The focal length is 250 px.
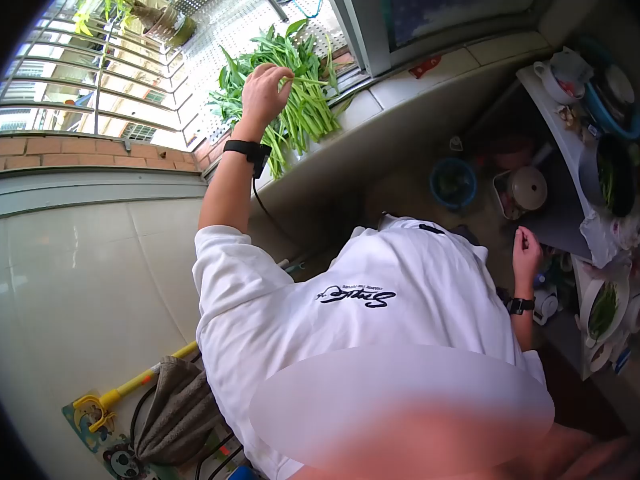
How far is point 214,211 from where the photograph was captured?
0.350m

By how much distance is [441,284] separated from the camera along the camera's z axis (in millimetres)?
291

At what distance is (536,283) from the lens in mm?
792

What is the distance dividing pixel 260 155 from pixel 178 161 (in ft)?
1.046

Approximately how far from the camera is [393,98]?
472 millimetres

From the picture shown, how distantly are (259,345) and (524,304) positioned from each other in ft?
1.682

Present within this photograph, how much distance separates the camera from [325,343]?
219mm

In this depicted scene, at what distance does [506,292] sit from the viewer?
0.429m

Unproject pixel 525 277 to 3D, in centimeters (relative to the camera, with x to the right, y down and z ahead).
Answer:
(42.5, 7.8, 37.3)

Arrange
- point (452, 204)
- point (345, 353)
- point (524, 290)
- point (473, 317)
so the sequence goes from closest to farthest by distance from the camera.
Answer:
point (345, 353), point (473, 317), point (524, 290), point (452, 204)

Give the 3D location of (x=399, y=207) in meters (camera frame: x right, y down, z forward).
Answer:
(0.442, -0.183, 1.316)

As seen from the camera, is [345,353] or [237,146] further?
[237,146]

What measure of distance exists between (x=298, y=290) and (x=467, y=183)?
3.373 ft

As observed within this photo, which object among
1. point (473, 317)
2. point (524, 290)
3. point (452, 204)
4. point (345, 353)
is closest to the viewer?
point (345, 353)

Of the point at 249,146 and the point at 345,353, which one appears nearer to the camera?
the point at 345,353

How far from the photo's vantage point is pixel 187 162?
607mm

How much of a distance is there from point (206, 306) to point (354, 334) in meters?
0.167

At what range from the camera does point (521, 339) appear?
33.5 cm

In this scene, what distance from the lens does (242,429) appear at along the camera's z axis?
0.526 feet

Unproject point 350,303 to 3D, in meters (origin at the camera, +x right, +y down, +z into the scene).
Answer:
(0.034, 0.070, 0.262)

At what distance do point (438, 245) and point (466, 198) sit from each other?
0.809 meters

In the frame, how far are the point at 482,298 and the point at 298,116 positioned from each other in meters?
0.499
